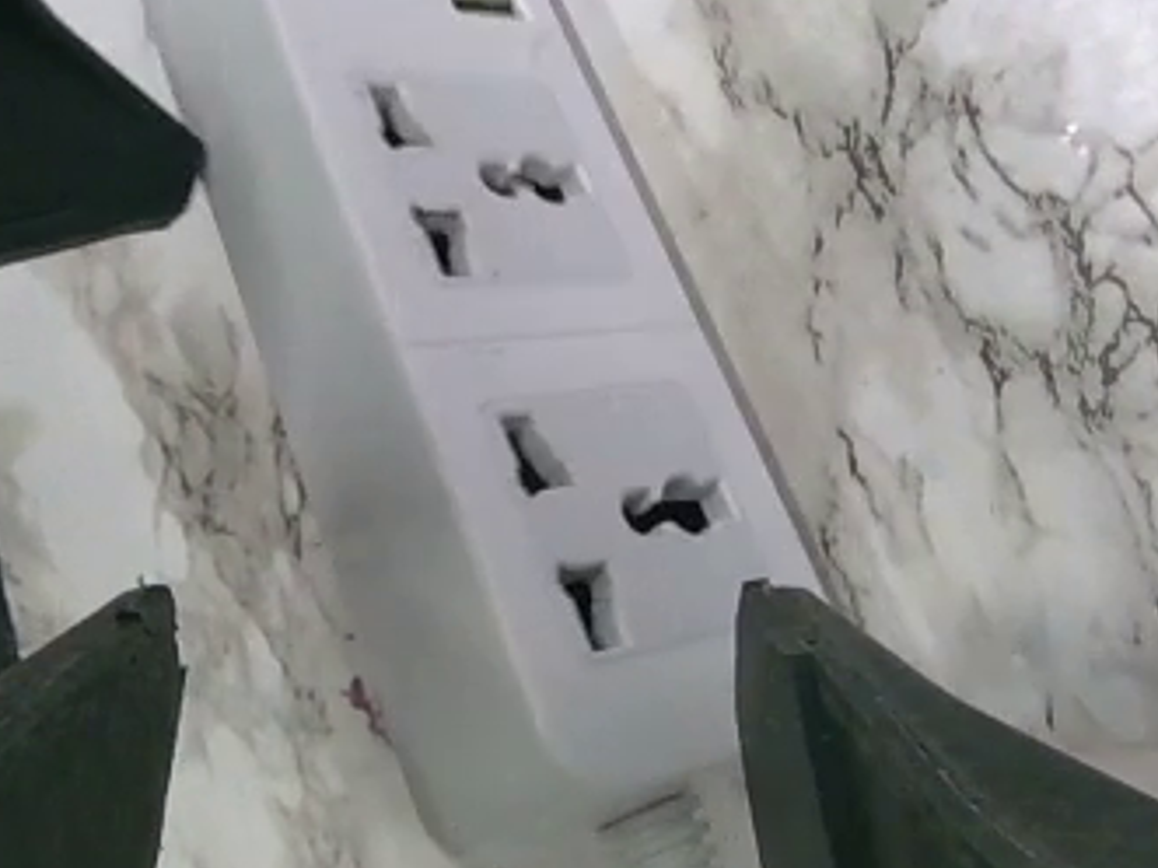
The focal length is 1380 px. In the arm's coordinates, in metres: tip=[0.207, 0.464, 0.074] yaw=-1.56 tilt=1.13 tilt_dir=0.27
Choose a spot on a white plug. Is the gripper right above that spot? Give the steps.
White plug: at (544, 491)
Going straight down, the gripper lands at: (478, 621)
Offset right in the image ≈ 0.003 m
Offset up in the image ≈ 0.016 m
Image right, in the arm's axes = (cos(yaw), sin(yaw)) = (cos(-1.56), sin(-1.56)) = (0.011, -1.000)
Image up, in the arm's axes = (-sin(yaw), cos(yaw)) = (1.000, 0.011)
Move = offset right × image right + offset up × image up = 0.003 × (0.011, -1.000) + 0.016 × (1.000, 0.011) = (0.016, -0.003) m
Goal = tip + move = (0.207, 0.464) + (0.016, -0.003) = (0.223, 0.461) m
Length of the move = √(0.016² + (-0.003)²) = 0.016 m
Lined up (within 0.02 m)? 0.016 < 0.02, so yes
